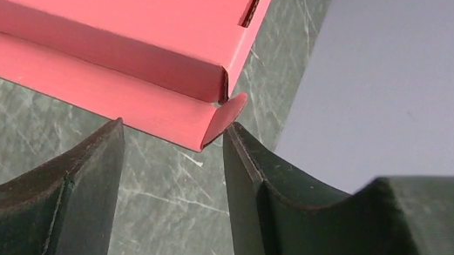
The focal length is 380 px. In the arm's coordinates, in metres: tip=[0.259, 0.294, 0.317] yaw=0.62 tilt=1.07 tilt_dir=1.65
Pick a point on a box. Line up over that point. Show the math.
Box: at (128, 47)
Where the gripper would land: (173, 131)
Gap right in the image: about -0.011 m
Gap up in the image: about 0.034 m
Image right, in the arm's axes = (cos(yaw), sin(yaw)) = (cos(0.62), sin(0.62)) = (0.814, 0.581)
Image up, in the arm's axes = (-sin(yaw), cos(yaw)) = (-0.581, 0.814)
Move = gap right * image right + gap up * image up = -0.011 * (0.814, 0.581) + 0.034 * (-0.581, 0.814) = (-0.029, 0.021) m
New position = tip + move = (0.259, 0.294) + (-0.029, 0.021) = (0.230, 0.315) m
Distance to move = sqrt((-0.029)^2 + 0.021^2) = 0.036 m
Lined up before the move (within 0.02 m)? 0.036 >= 0.02, so no
